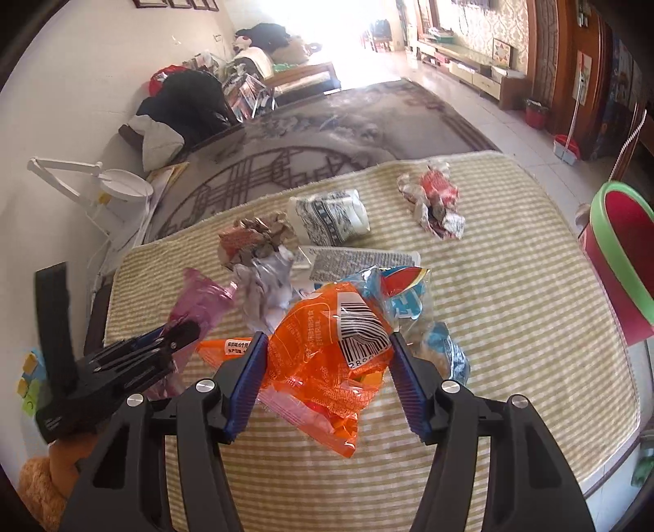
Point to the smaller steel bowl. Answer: not found
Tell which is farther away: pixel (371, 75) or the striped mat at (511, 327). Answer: pixel (371, 75)
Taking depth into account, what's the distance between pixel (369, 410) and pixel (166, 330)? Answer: 18.8 cm
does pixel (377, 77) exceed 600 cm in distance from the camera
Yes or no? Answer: no
